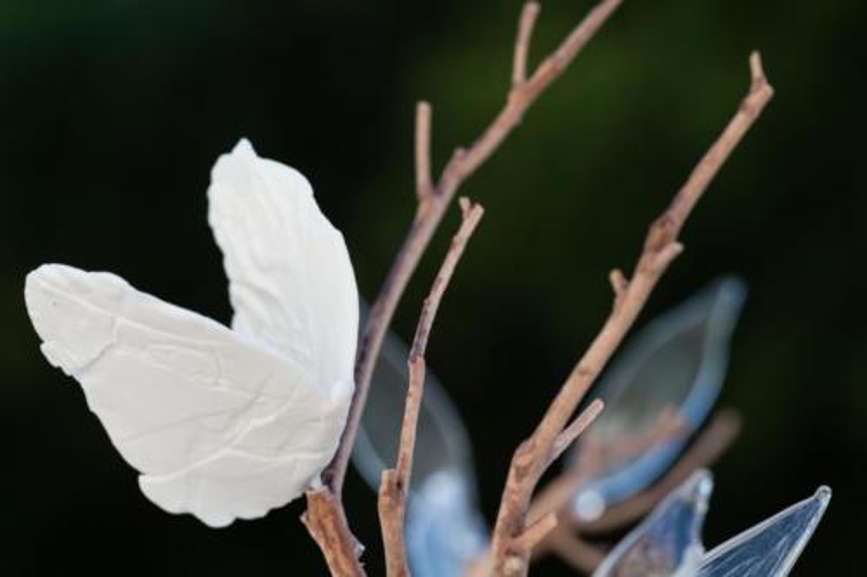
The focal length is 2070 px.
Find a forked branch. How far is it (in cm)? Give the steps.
Position in the image: (612, 335)
Edges: (493, 574), (758, 59)
Apparent size = sqrt((758 - 493)**2 + (574 - 59)**2) = 579 px
Physical size ~ 7.4 cm
Distance = focal length * physical size / apparent size = 2070 * 7.4 / 579 = 26.5 cm
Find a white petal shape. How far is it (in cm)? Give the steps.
Position in the image: (214, 373)
Edges: (151, 498), (304, 179)
Apparent size = sqrt((304 - 151)**2 + (498 - 179)**2) = 354 px
Physical size ~ 4.5 cm
Distance = focal length * physical size / apparent size = 2070 * 4.5 / 354 = 26.3 cm
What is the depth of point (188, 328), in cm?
25.2
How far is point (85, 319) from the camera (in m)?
0.251
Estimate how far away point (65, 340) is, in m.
0.252
